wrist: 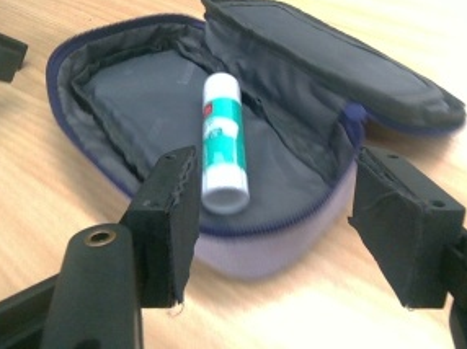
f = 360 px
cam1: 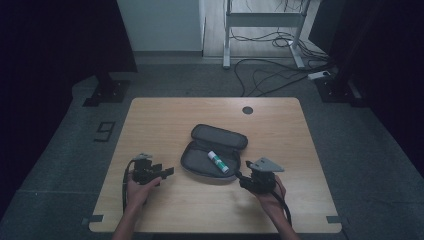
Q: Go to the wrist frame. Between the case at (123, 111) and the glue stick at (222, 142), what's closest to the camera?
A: The glue stick, I think.
